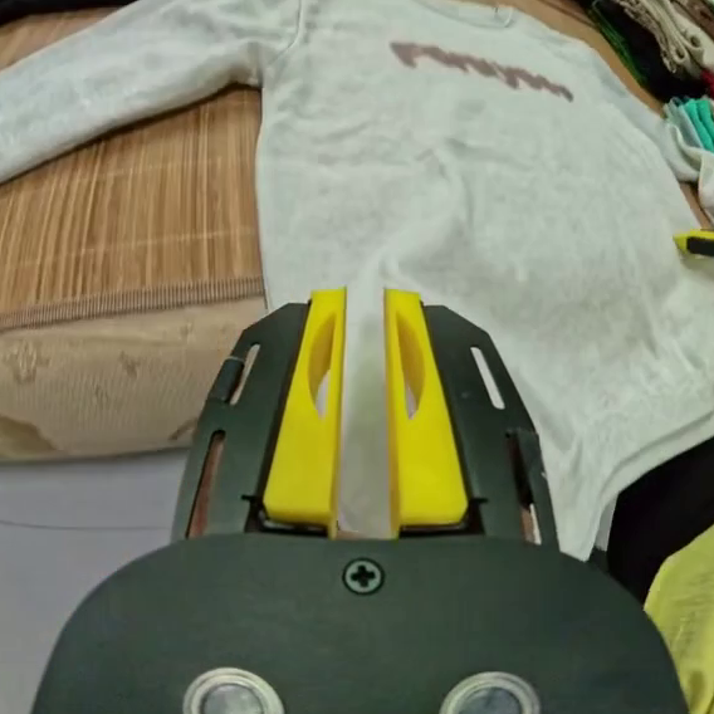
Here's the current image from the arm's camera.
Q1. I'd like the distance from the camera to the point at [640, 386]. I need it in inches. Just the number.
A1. 15.3

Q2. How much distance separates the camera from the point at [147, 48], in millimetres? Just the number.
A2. 289

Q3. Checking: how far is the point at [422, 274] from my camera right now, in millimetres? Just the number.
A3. 318

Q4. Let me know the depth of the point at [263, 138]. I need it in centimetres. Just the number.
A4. 30.3

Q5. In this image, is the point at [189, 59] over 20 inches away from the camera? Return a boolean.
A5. false

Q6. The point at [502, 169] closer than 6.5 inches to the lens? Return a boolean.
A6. false

